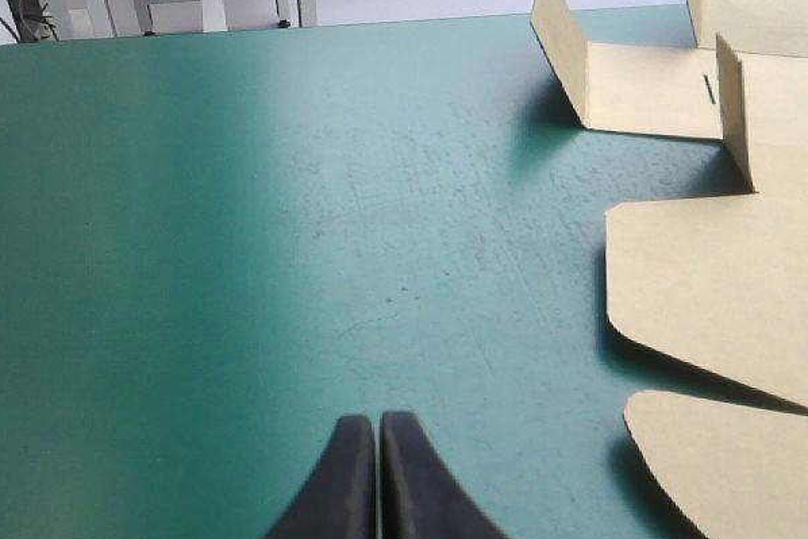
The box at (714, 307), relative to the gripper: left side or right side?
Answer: right
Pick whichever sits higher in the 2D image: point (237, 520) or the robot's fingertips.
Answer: the robot's fingertips
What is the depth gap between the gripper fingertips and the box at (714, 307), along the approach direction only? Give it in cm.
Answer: 25.9 cm
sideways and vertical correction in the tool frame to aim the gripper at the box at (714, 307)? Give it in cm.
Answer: right 20.0 cm, down 7.8 cm
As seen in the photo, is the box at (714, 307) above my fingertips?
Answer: yes
